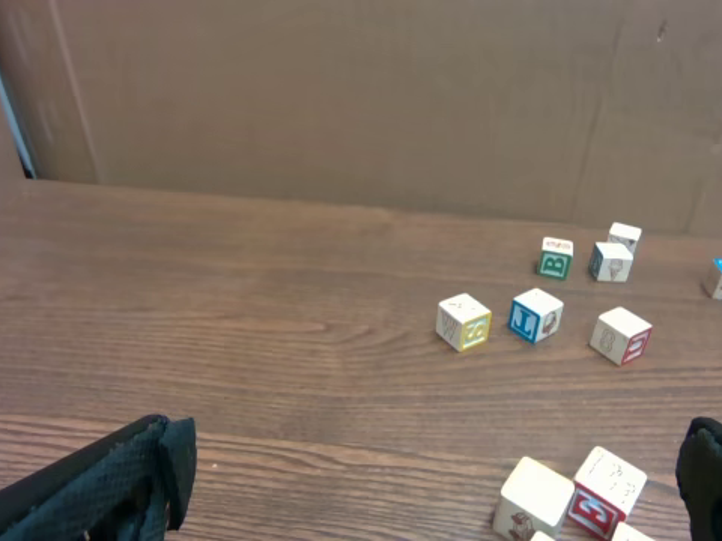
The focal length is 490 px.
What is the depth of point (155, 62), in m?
0.588
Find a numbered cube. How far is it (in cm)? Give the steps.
Position in the image: (539, 489)
Edge pixels: (502, 492), (564, 515)
Apparent size = √((564 − 502)² + (515 − 492)²) = 66 px
Physical size ≈ 3.1 cm
Depth = focal length × physical size / apparent size = 490 × 3.1 / 66 = 23.0 cm
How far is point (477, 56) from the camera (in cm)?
53.7
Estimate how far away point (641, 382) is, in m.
0.366
